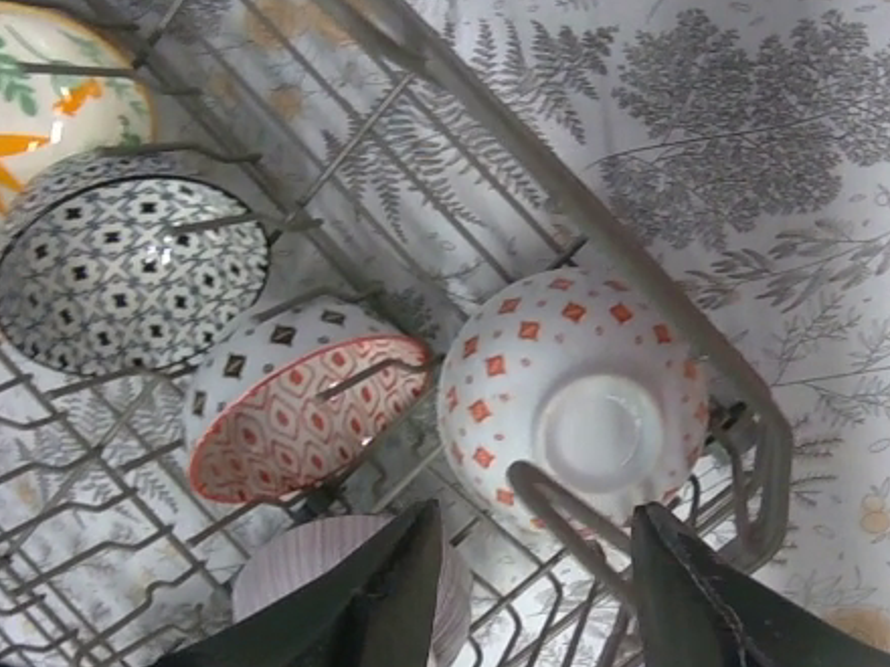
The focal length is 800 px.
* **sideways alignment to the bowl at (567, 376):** 1.1cm to the right
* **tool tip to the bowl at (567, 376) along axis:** 11.1cm
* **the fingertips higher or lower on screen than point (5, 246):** lower
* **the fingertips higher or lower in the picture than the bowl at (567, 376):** lower
